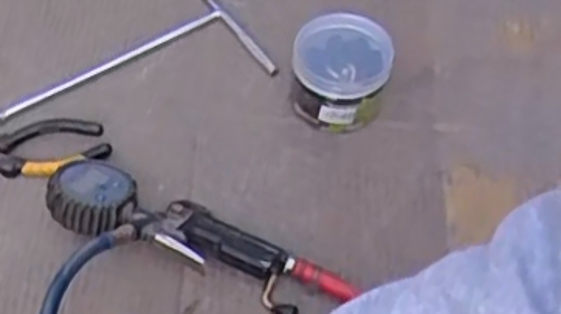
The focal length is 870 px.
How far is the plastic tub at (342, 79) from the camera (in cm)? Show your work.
Opposite edges: (342, 12), (342, 132)
Actual span ≈ 10.5 cm
Span in the image = 132 - 12 = 120 px
Distance = focal length × actual span / span in the image = 870 × 10.5 / 120 = 76.1 cm
